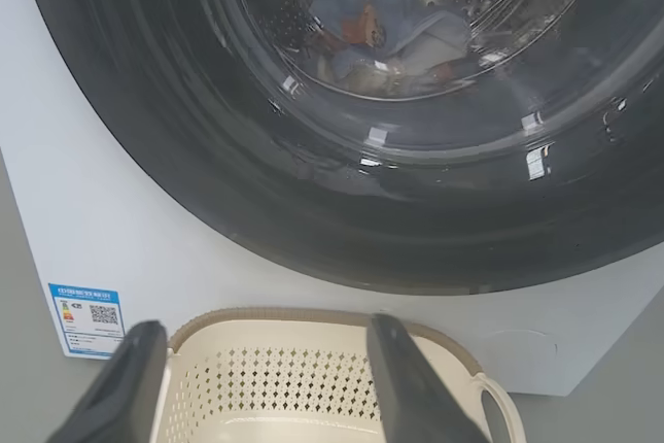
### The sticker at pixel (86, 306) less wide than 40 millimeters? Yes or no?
no

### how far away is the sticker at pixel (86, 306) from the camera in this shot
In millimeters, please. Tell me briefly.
I'd say 483 millimeters.

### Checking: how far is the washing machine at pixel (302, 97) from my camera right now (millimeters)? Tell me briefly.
The depth is 356 millimeters.

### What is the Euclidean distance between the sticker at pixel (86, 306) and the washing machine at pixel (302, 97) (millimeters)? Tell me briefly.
I'd say 290 millimeters.

